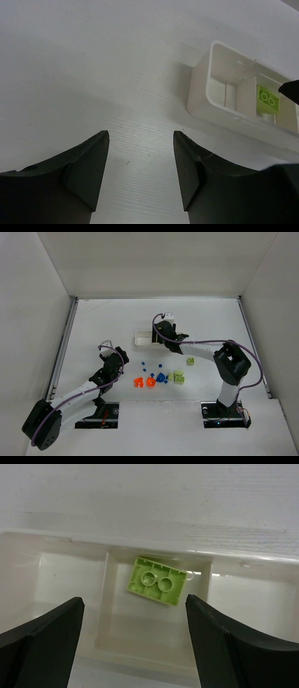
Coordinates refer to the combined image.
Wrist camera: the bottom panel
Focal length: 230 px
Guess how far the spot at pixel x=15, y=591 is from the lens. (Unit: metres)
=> 0.213 metres.
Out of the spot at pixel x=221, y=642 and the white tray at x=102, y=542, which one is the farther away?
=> The white tray at x=102, y=542.
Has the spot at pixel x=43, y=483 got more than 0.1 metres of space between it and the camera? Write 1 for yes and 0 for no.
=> 1
